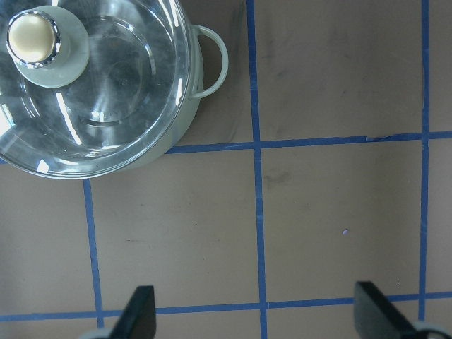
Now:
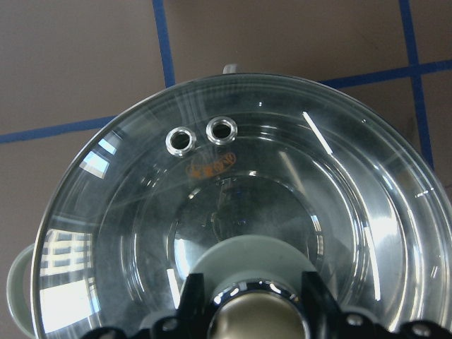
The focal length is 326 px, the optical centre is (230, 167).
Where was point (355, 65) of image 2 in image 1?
out of view
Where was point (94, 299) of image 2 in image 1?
out of view
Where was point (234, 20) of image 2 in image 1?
out of view
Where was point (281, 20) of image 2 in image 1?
out of view
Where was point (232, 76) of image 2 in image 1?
out of view
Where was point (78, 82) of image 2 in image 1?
out of view
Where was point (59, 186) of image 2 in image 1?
out of view
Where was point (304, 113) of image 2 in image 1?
out of view
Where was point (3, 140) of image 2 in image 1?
out of view
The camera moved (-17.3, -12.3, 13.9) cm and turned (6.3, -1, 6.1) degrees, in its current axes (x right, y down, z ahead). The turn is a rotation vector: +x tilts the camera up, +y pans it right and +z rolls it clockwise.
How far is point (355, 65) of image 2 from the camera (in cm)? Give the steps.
Match in image 1: out of view, so can't triangulate
Depth by eye ≈ 31.3 cm
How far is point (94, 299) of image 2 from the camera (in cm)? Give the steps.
Match in image 1: out of view, so can't triangulate
Depth by eye ≈ 20.8 cm
